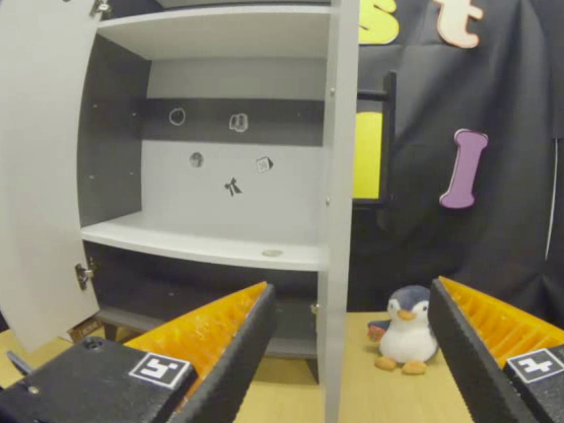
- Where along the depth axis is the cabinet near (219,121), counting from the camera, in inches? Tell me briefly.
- Depth: 29.9 in.
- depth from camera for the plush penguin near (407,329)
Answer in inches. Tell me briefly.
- 25.6 in.
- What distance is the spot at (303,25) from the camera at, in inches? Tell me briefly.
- Approximately 18.5 in.
